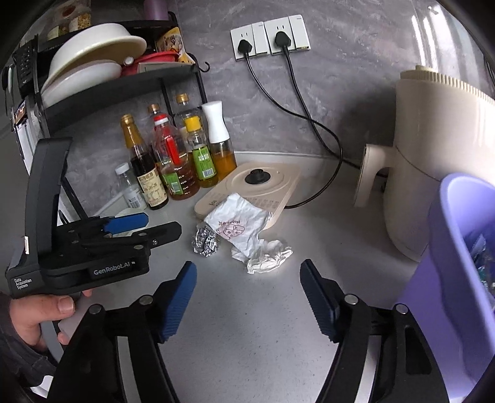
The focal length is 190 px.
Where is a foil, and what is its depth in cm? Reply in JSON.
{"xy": [204, 240], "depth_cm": 28.5}
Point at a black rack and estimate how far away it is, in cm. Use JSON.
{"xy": [123, 81], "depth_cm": 23.3}
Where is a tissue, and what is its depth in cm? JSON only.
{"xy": [267, 255], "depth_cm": 25.3}
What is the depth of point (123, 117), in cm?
31.6
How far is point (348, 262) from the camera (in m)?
0.24
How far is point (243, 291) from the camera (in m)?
0.24
